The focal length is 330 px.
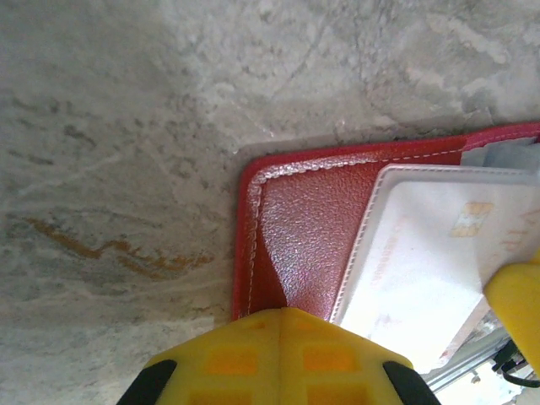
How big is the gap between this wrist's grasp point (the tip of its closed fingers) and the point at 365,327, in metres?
0.031

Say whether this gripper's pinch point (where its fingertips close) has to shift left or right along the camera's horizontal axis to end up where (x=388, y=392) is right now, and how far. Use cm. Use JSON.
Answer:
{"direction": "right", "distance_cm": 1.8}

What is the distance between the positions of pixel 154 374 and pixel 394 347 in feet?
0.290

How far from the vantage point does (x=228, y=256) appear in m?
0.074

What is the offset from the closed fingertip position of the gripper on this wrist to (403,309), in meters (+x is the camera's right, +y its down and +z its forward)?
(0.040, -0.001, 0.011)

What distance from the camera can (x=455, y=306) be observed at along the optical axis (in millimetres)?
110

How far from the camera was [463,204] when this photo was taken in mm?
85

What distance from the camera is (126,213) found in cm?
5.6

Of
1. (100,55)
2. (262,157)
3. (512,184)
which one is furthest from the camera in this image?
(512,184)

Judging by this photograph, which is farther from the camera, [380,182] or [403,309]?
[403,309]

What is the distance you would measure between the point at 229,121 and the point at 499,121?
0.271 feet

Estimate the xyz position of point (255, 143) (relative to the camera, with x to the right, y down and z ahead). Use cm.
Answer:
(-0.3, -1.1, 6.0)

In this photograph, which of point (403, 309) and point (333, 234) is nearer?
point (333, 234)

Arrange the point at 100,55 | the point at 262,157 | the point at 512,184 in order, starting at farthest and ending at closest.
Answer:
the point at 512,184 > the point at 262,157 > the point at 100,55

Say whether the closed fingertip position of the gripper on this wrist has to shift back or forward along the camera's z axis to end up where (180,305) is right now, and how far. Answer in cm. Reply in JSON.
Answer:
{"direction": "back", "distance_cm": 1.7}

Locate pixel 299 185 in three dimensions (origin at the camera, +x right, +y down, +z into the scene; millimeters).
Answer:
(5, -4, 68)

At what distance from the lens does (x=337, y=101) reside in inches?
2.51

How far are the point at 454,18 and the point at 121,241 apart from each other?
0.253ft

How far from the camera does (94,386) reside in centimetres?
7.8

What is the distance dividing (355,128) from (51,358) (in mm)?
79

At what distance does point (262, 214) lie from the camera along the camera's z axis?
68mm

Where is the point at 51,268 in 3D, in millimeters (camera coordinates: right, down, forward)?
(-38, 11, 56)

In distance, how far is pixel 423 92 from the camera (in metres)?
0.073

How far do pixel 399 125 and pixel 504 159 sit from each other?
0.124 ft

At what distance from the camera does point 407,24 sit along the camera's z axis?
0.200ft

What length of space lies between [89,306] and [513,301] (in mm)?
113

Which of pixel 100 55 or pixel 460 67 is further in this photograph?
pixel 460 67
